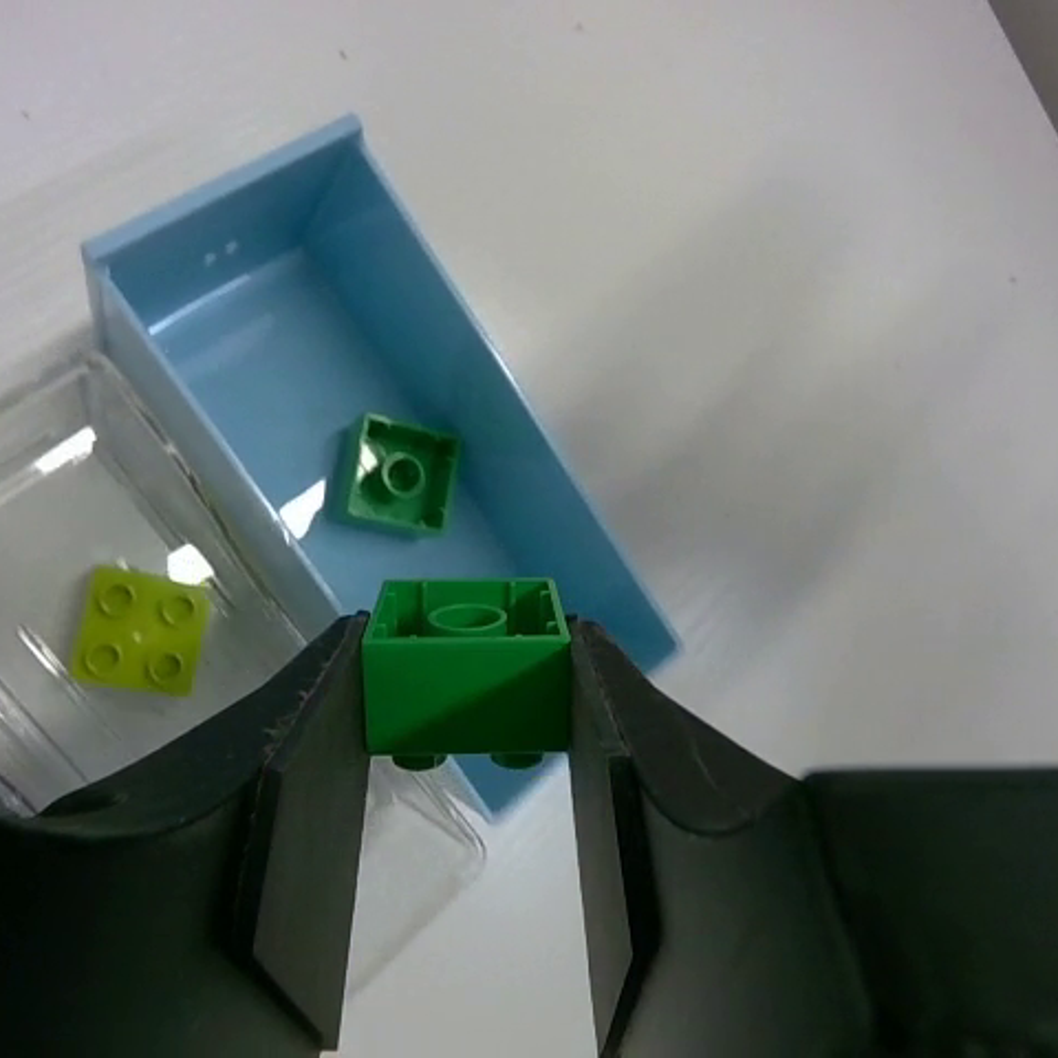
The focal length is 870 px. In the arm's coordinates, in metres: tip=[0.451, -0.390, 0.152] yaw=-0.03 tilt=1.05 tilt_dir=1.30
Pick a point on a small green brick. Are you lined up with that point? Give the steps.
Small green brick: at (468, 651)
Where the gripper would land if lowered vertically: (469, 637)
Error right in the image ≈ -0.007 m
Error up in the image ≈ -0.003 m
Image right, in the arm's axes = (cos(yaw), sin(yaw)) = (cos(-0.03), sin(-0.03)) = (1.000, -0.030)
Image up, in the arm's axes = (-sin(yaw), cos(yaw)) = (0.030, 1.000)
Move = error right * image right + error up * image up = -0.007 * (1.000, -0.030) + (-0.003) * (0.030, 1.000) = (-0.007, -0.003) m
Target = tip + move = (0.451, -0.390) + (-0.007, -0.003) = (0.444, -0.393) m
Distance to move = sqrt((-0.007)^2 + (-0.003)^2) = 0.008 m
Lined up (within 0.02 m)? 0.008 < 0.02, so yes
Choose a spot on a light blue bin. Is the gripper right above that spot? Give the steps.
Light blue bin: at (270, 364)
Where the gripper would land if lowered vertically: (469, 637)
Error right in the image ≈ -0.018 m
Error up in the image ≈ 0.086 m
Image right, in the arm's axes = (cos(yaw), sin(yaw)) = (cos(-0.03), sin(-0.03)) = (1.000, -0.030)
Image up, in the arm's axes = (-sin(yaw), cos(yaw)) = (0.030, 1.000)
Move = error right * image right + error up * image up = -0.018 * (1.000, -0.030) + 0.086 * (0.030, 1.000) = (-0.015, 0.087) m
Target = tip + move = (0.451, -0.390) + (-0.015, 0.087) = (0.436, -0.303) m
Distance to move = sqrt((-0.015)^2 + 0.087^2) = 0.088 m
Lined up (within 0.02 m)? 0.088 >= 0.02, so no
